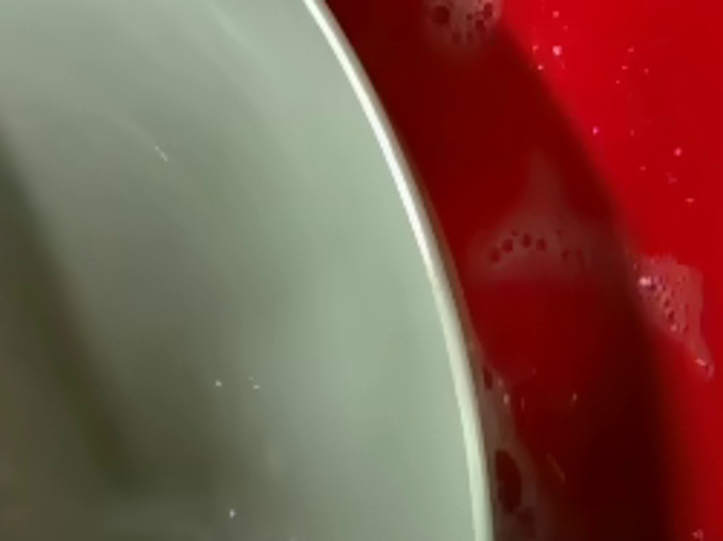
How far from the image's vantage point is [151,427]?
4.84 inches

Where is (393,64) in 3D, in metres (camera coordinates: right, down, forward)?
(0.004, -0.023, 0.104)

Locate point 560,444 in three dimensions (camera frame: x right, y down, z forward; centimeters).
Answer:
(2.1, 1.9, 9.8)

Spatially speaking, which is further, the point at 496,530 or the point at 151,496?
the point at 151,496

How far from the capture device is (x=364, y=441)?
0.349 ft

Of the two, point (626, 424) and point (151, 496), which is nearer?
point (626, 424)

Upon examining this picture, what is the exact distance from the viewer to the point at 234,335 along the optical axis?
0.115 m

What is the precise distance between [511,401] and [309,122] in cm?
3.8

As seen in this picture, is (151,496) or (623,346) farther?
(151,496)

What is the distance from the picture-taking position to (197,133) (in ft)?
0.379

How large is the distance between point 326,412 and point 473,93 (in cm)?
4.0

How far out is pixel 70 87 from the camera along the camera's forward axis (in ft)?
0.411

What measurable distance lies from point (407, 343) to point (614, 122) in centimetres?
3.2

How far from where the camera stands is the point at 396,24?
104 mm

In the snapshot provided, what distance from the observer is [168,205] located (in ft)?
0.390

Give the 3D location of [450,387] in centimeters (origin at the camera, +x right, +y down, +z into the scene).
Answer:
(1.0, 1.2, 9.9)

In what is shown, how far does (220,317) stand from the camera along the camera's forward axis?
116 millimetres

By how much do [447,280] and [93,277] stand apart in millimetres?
50

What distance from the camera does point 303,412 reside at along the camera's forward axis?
0.111m

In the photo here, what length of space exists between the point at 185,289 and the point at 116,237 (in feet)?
0.042

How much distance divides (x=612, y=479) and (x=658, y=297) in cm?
2.0
